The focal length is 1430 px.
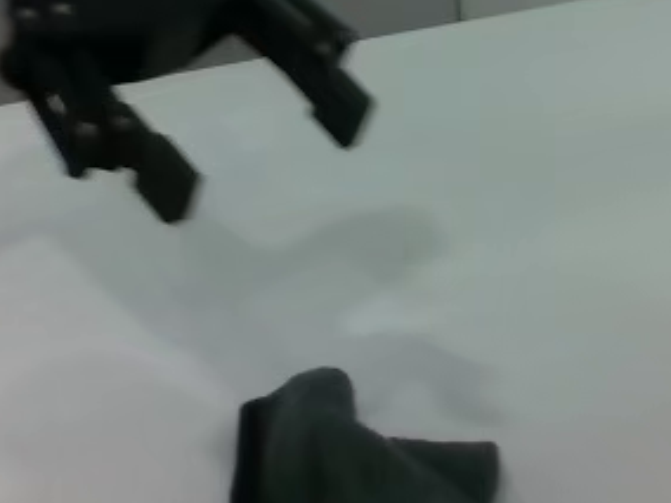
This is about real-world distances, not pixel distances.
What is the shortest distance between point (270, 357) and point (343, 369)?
0.099 ft

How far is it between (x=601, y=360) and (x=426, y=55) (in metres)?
0.280

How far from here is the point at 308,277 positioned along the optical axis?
58.5 centimetres

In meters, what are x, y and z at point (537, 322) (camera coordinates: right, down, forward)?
(0.075, 0.027, 0.534)

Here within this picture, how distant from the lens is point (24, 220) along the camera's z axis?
2.154ft

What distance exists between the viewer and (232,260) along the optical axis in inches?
23.77

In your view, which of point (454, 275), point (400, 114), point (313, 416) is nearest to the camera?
point (313, 416)

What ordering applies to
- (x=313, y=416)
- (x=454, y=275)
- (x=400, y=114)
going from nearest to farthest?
1. (x=313, y=416)
2. (x=454, y=275)
3. (x=400, y=114)

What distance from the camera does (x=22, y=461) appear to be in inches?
20.01

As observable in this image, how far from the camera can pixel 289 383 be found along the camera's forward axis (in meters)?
0.483

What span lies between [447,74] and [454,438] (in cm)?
28.5

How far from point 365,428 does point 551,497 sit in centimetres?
6.3

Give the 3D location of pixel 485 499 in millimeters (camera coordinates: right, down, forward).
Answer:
(47, 77, 450)

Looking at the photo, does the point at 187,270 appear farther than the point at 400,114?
No

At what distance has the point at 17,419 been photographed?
1.735ft

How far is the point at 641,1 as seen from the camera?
30.37 inches

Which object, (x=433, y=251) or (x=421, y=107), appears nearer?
(x=433, y=251)

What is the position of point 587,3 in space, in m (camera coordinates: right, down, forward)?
(0.139, -0.137, 0.777)

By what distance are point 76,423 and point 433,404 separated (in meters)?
0.128

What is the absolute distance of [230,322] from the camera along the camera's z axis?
1.852ft

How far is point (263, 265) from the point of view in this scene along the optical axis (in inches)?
23.50

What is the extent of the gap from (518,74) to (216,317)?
0.762 feet

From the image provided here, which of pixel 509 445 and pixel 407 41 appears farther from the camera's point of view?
pixel 407 41
